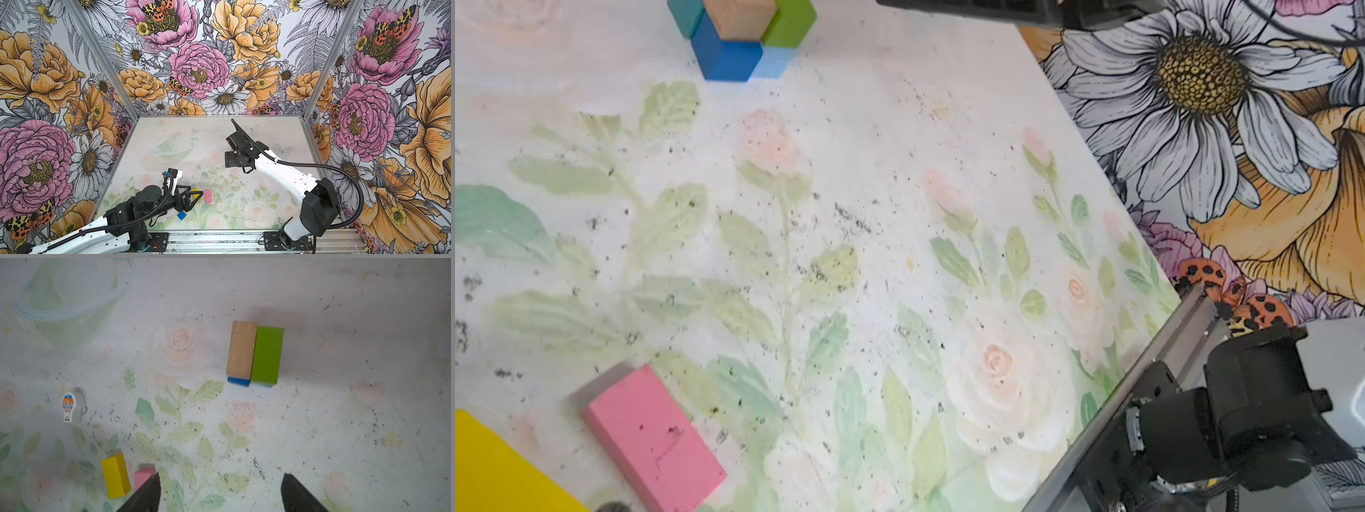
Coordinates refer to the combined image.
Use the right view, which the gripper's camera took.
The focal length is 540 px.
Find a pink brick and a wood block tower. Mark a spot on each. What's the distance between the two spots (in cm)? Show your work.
Pink brick: pixel (653, 442), depth ≈ 22.9 cm
Wood block tower: pixel (735, 2), depth ≈ 31.6 cm
Offset across the image ≈ 20.8 cm
Depth offset = 31.6 - 22.9 = 8.7 cm
Total distance = sqrt(offset across the image^2 + depth offset^2) = sqrt(20.8^2 + 8.7^2) = 22.5 cm
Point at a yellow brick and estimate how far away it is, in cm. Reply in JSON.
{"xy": [482, 495], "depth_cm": 18.9}
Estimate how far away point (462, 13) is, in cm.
27.6
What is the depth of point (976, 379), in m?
0.382
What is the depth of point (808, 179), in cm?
36.9
